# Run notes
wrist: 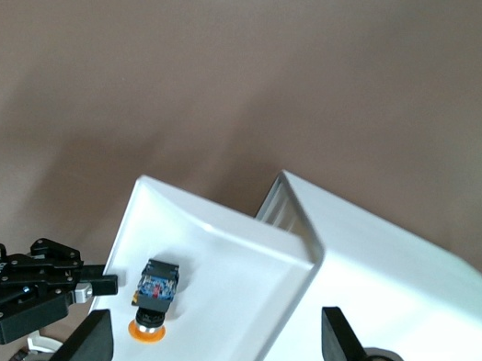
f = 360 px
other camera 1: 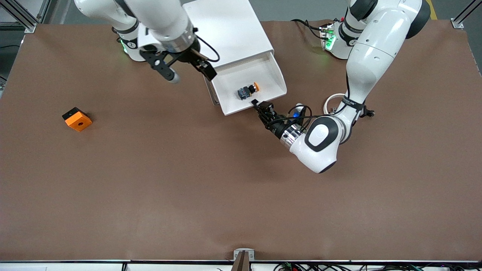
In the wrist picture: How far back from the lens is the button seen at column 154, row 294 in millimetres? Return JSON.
{"result_mm": 335}

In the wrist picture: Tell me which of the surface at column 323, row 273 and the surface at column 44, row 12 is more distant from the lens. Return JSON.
{"result": "surface at column 44, row 12"}

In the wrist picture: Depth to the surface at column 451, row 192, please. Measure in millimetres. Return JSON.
{"result_mm": 583}

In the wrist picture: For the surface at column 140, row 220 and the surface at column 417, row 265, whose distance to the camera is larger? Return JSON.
{"result": "surface at column 417, row 265"}

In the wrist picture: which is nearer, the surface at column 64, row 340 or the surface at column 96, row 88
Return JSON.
{"result": "surface at column 96, row 88"}

